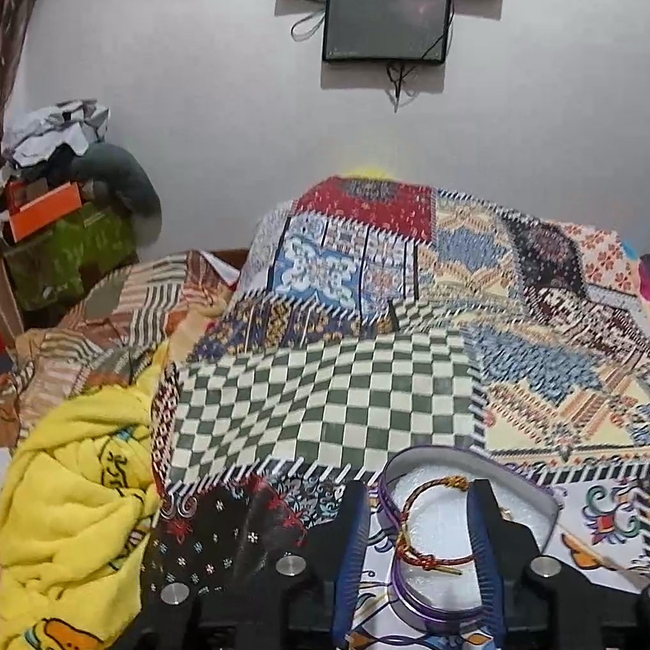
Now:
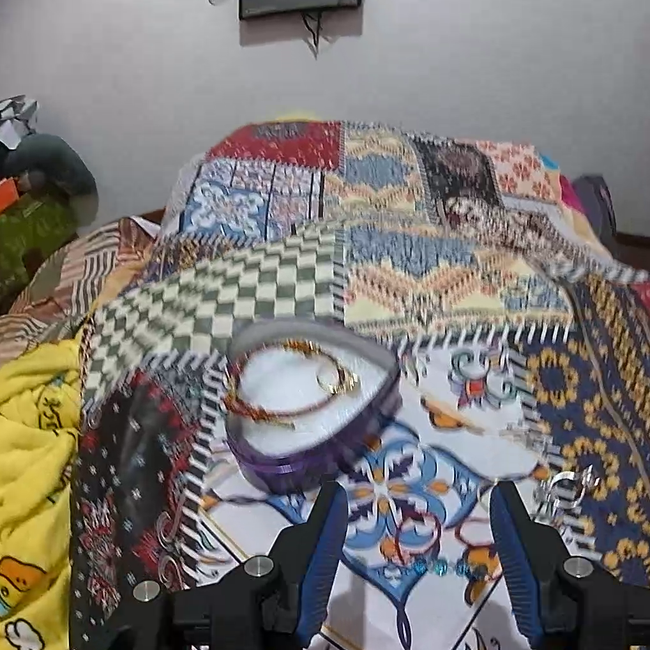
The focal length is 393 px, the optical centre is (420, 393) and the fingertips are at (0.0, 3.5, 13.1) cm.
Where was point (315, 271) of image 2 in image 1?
[453, 384]
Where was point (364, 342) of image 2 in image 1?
[521, 482]
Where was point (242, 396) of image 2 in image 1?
[414, 544]
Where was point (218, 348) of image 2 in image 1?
[350, 461]
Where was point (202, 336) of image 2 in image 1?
[331, 444]
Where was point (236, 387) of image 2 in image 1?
[406, 533]
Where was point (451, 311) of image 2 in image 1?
[589, 444]
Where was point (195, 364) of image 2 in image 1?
[323, 476]
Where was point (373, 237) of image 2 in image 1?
[501, 346]
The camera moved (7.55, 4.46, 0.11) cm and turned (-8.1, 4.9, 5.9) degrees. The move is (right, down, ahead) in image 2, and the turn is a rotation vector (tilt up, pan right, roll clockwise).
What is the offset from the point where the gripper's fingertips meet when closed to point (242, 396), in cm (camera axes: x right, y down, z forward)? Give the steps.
Match in image 1: (414, 544)
Lens distortion: too large to triangulate
Depth ~ 18.6 cm
Right of the camera ~ -9.1 cm
Down from the camera ~ 0.2 cm
Offset = (right, down, depth) - fingertips = (-9.1, 0.2, 18.6) - (0.0, 3.5, 13.1) = (-9.1, -3.3, 5.5) cm
Between the fingers? no
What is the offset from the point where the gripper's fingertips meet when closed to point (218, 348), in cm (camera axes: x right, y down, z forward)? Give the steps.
Match in image 1: (350, 461)
Lens distortion: too large to triangulate
Depth ~ 24.2 cm
Right of the camera ~ -13.8 cm
Down from the camera ~ -3.1 cm
Offset = (right, down, depth) - fingertips = (-13.8, -3.1, 24.2) - (0.0, 3.5, 13.1) = (-13.8, -6.6, 11.1) cm
Between the fingers? no
